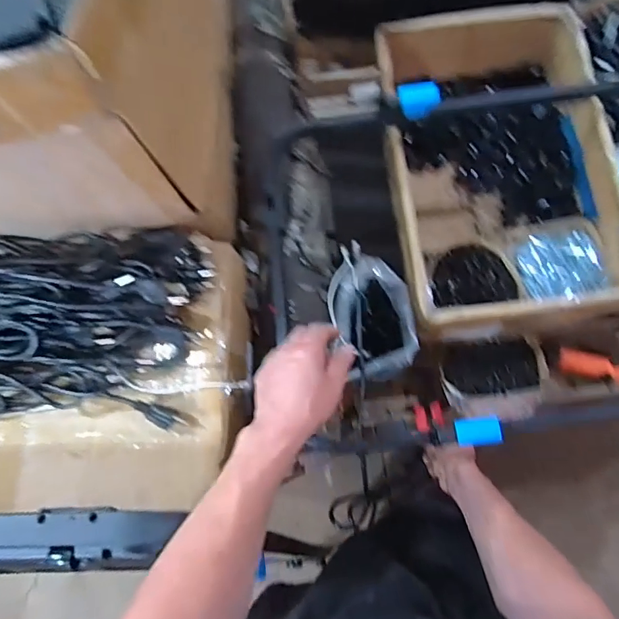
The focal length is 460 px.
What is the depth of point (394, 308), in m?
0.676
